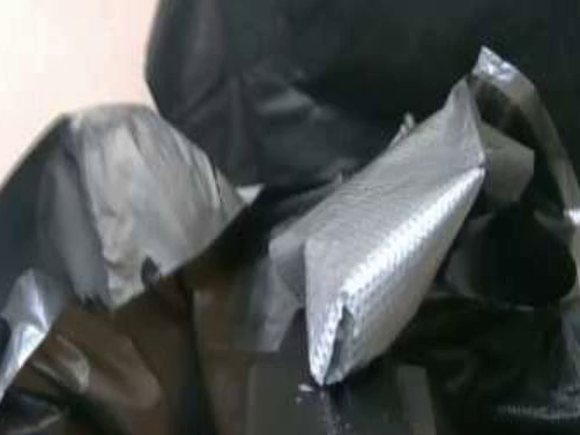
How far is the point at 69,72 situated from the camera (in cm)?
52.3

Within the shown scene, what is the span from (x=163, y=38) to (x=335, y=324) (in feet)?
1.17

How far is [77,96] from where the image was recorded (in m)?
0.53

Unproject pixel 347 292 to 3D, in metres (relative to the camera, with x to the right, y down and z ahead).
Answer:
(0.011, 0.011, 0.114)

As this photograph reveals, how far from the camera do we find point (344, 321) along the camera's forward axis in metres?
0.11

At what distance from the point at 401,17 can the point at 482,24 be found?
4.7cm

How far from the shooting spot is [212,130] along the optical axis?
1.410 feet

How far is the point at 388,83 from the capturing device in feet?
1.22

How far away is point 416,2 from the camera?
0.35 meters

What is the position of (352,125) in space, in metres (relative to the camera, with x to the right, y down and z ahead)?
(0.042, -0.046, 0.387)

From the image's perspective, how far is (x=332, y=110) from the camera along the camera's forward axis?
15.35 inches

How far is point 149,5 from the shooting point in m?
0.46

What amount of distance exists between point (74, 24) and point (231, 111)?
18.5 centimetres

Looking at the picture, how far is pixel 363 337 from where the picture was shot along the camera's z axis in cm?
11.4

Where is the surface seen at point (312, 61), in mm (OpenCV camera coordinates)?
(14, -77, 386)
